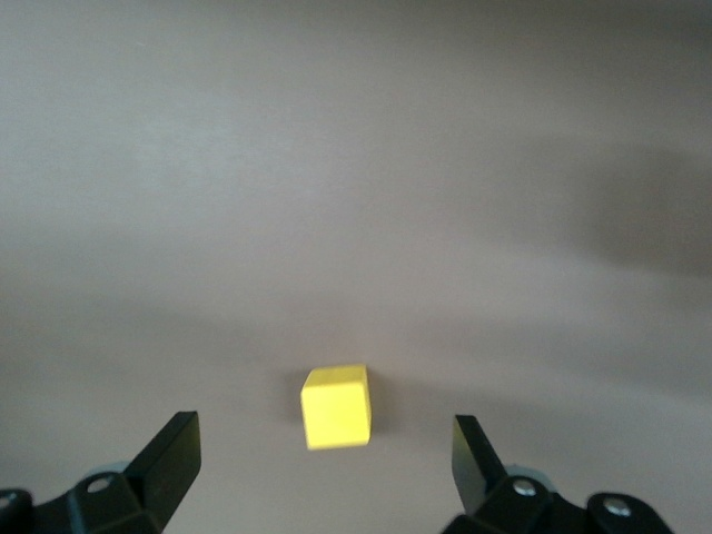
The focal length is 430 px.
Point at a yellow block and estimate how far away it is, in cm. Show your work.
Position in the image: (335, 408)
Opposite edges: (332, 366), (340, 448)
Apparent span = sqrt((340 - 332)^2 + (448 - 366)^2) = 82 px
True span ≈ 6.8 cm
Depth = focal length * true span / apparent span = 430 * 6.8 / 82 = 35.7 cm
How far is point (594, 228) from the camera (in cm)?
35.8
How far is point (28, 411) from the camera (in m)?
0.409
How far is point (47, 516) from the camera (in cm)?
10.1
